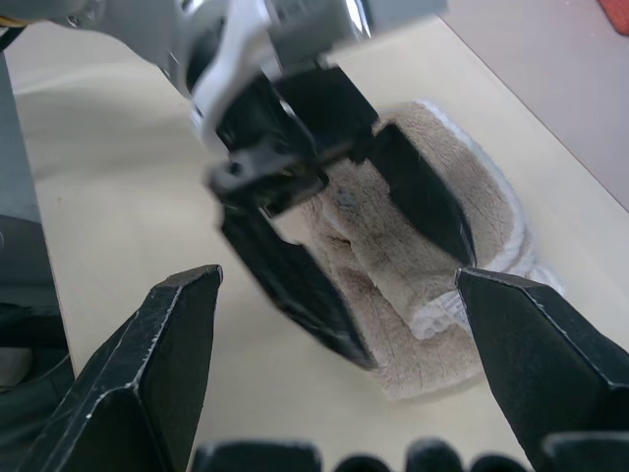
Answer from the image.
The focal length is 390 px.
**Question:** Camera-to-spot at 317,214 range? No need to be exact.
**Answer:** 247 millimetres

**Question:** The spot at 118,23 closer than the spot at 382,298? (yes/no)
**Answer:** yes

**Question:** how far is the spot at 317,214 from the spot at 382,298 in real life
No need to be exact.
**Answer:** 65 millimetres

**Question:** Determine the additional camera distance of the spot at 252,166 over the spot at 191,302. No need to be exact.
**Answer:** 55 millimetres

